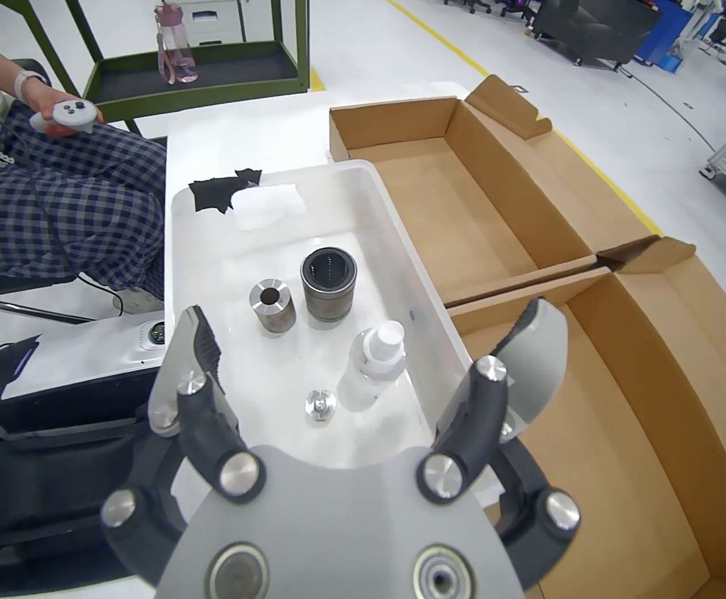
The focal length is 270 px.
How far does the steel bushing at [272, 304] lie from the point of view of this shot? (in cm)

25.0 cm

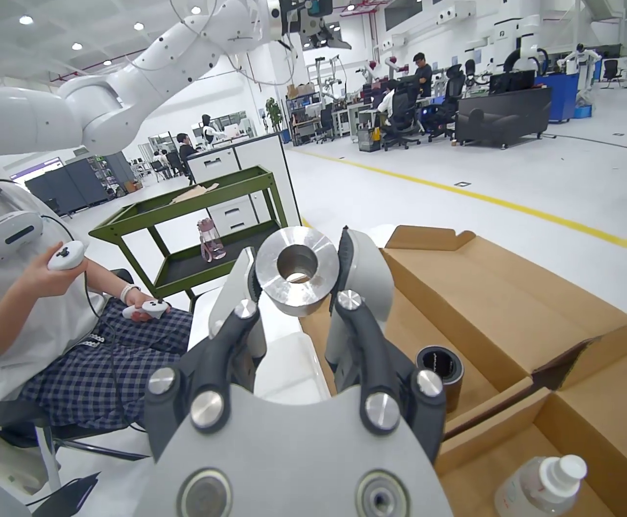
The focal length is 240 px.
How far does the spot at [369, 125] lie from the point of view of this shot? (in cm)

433.4 cm

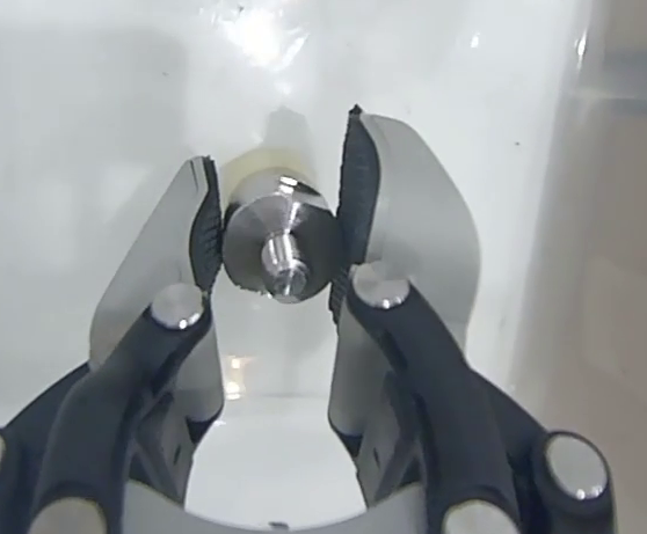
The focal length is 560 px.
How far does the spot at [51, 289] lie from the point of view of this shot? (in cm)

15.7 cm

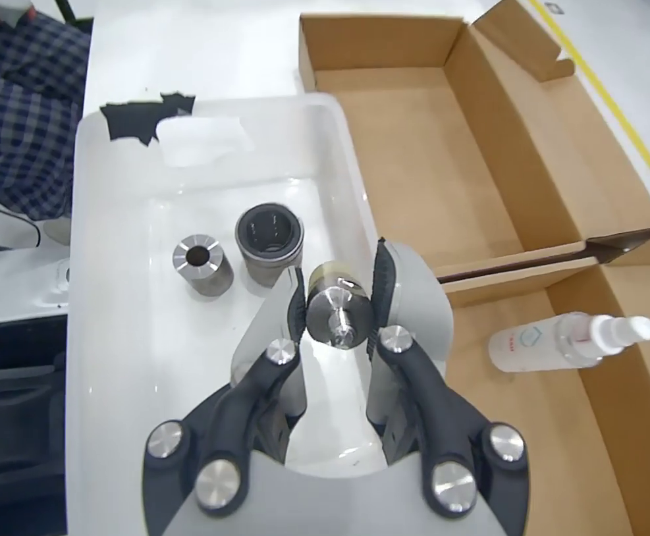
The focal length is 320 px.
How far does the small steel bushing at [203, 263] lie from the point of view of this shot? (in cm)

26.5 cm

